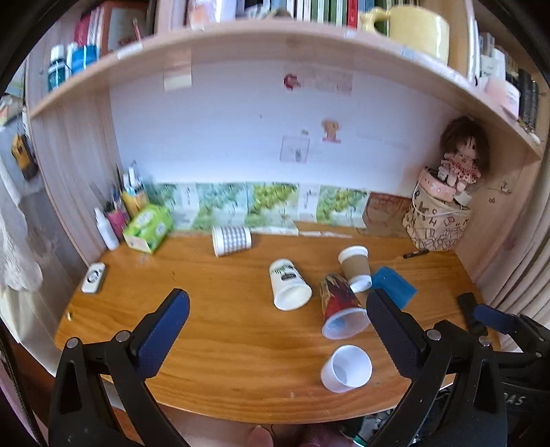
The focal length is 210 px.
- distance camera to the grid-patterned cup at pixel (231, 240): 19 in
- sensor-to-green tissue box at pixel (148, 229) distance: 19 in
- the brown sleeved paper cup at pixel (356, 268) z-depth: 17 in
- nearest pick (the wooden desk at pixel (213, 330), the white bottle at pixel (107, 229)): the wooden desk
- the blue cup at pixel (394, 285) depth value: 16 in
